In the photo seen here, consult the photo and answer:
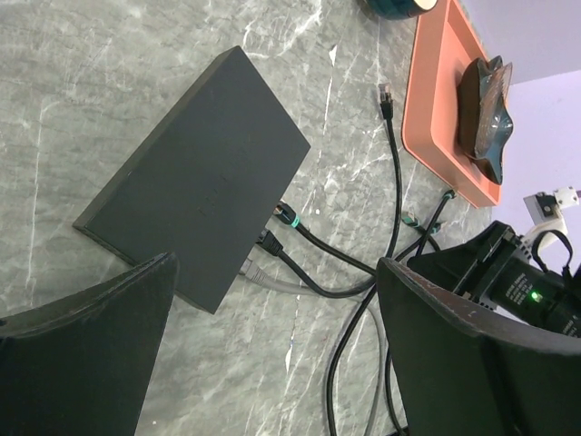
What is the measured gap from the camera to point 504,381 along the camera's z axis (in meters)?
0.060

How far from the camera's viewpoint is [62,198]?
0.194m

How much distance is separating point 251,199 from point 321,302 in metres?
0.153

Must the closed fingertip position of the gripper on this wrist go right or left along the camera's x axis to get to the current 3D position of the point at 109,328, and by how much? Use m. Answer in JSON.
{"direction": "left", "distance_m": 0.042}

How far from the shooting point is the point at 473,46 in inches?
22.56

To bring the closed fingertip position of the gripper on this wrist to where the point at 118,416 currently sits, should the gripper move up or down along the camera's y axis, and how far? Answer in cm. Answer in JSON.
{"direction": "down", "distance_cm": 3.8}

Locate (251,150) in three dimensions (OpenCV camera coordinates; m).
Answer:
(-0.028, -0.050, 0.256)

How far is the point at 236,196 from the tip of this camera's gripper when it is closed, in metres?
0.109

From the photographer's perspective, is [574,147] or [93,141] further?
[574,147]

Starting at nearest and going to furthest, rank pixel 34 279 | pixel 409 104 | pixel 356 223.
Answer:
pixel 34 279
pixel 356 223
pixel 409 104

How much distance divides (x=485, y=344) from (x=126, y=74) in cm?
23.3

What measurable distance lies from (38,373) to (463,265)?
40.7 cm

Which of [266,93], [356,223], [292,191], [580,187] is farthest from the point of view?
[580,187]

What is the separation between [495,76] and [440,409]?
1.929 feet

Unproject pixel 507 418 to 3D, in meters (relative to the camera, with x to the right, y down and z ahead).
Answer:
(0.039, 0.035, 0.063)

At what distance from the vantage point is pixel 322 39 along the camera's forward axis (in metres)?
0.349

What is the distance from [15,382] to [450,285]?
1.325 feet

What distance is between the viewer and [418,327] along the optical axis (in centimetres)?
9.9

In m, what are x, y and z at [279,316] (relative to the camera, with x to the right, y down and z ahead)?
(-0.009, 0.085, 0.316)

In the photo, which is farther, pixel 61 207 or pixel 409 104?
pixel 409 104

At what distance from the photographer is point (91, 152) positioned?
0.204 meters

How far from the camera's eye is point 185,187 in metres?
0.220

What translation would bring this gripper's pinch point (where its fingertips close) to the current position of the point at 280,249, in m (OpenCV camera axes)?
(-0.002, 0.006, 0.142)

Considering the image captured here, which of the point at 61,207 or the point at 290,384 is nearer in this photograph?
the point at 61,207

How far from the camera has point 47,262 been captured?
7.48 inches

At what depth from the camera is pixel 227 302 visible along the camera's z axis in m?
0.275

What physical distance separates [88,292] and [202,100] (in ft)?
0.525
